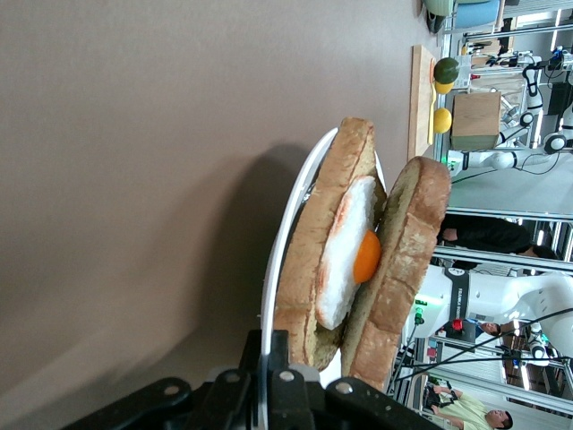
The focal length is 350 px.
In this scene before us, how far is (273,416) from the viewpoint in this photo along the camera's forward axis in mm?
90

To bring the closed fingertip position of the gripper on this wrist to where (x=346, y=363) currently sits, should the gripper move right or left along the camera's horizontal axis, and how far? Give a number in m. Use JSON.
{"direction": "right", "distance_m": 0.040}

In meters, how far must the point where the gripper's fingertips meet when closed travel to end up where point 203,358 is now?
0.04

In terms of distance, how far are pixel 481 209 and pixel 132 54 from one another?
7.320 ft

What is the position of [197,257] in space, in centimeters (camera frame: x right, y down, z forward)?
(-4.3, 1.8, 16.3)

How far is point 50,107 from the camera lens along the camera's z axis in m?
0.10

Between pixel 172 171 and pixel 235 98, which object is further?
pixel 235 98

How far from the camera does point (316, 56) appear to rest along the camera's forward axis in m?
0.27

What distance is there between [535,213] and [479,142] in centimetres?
101.9

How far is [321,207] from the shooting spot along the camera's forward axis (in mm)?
175

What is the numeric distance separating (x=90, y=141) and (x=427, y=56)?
84.4 centimetres

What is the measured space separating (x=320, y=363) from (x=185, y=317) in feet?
0.26

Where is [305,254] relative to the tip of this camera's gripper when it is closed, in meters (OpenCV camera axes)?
(0.018, -0.045, 0.004)

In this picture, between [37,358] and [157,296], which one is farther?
[157,296]

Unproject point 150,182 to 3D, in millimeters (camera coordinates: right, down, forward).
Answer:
(-54, -14, 134)

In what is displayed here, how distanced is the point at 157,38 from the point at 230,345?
15.5 centimetres

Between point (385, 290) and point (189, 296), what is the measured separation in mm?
96

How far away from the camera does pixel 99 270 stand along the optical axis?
11.8cm

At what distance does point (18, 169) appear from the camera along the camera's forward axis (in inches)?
3.66

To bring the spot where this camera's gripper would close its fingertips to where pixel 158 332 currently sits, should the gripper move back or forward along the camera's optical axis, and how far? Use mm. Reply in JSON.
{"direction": "back", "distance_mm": 20}

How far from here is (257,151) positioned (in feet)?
0.67

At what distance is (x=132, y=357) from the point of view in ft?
0.44

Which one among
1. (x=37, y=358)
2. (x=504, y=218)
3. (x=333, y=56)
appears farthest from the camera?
(x=504, y=218)

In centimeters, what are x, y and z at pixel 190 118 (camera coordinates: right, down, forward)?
(-4.3, -4.3, 15.0)

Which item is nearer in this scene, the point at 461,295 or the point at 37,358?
the point at 37,358

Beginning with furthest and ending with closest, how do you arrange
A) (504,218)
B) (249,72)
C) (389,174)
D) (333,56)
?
(504,218) > (389,174) > (333,56) > (249,72)

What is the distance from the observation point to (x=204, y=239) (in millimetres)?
167
